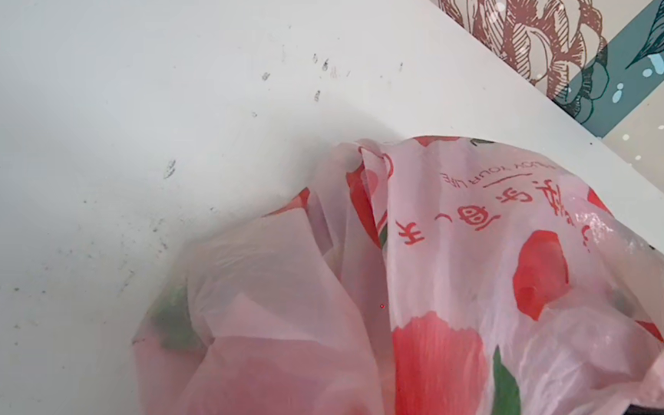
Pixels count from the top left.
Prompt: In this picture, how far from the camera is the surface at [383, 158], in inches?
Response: Somewhere near 9.6 in.

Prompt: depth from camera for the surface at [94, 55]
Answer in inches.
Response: Estimated at 11.9 in.

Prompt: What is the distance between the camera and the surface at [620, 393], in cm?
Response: 16.3 cm.

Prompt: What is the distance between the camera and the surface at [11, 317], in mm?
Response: It's roughly 221 mm from the lens.

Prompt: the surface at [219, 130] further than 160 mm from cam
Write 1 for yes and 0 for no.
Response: 1

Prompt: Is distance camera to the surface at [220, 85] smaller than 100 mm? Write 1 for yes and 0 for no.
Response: 0

